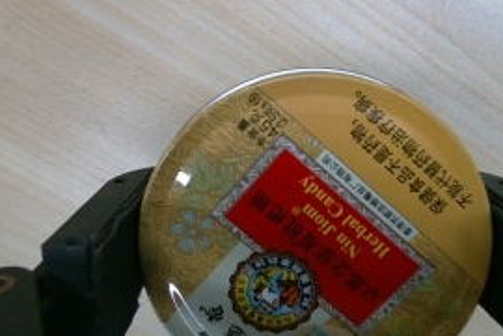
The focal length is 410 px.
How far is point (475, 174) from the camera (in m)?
0.07
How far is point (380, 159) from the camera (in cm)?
6.5
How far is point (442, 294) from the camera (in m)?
0.07
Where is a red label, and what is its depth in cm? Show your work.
Location: (291, 213)
Opposite edges: (255, 182), (388, 296)
Apparent size = √((388 - 255)² + (296 - 182)²) = 175 px
True size ≈ 3.0 cm
Depth = focal length · true size / apparent size = 410 · 3.0 / 175 = 7.0 cm
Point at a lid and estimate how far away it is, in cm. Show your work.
Location: (315, 221)
Opposite edges: (140, 229), (489, 229)
Apparent size = 489 - 140 = 349 px
True size ≈ 6.0 cm
Depth = focal length · true size / apparent size = 410 · 6.0 / 349 = 7.0 cm
